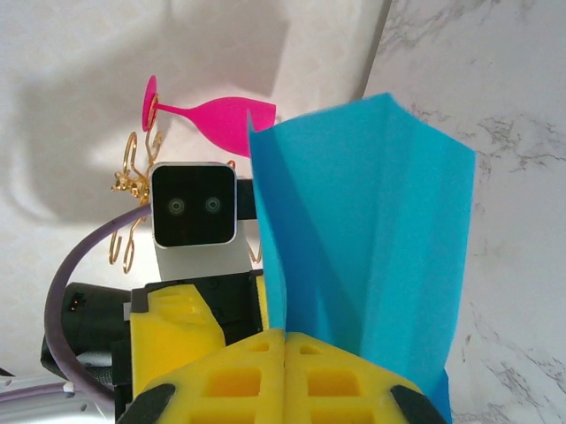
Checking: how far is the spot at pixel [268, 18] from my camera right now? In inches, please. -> Its depth is about 22.1 inches.
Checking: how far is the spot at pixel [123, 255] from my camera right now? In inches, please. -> Its depth is about 23.7 inches.
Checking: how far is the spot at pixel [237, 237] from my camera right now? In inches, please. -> Its depth is about 7.6 inches.
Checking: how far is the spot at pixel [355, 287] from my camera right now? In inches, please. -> Its depth is about 4.6 inches.
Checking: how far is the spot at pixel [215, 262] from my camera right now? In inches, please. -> Its depth is about 7.5 inches.
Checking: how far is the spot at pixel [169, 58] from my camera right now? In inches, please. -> Its depth is about 21.6 inches.
